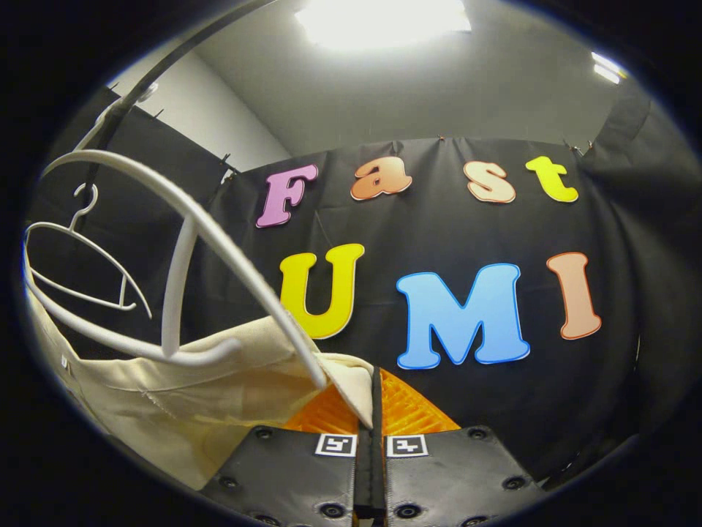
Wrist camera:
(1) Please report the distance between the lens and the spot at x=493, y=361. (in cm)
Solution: 44.7 cm
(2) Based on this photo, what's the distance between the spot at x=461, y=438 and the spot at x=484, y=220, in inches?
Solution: 27.5 in
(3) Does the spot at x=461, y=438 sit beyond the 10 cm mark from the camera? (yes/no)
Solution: no
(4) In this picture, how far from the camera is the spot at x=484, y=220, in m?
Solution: 0.613 m
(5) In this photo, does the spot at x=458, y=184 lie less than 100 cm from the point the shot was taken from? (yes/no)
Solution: yes
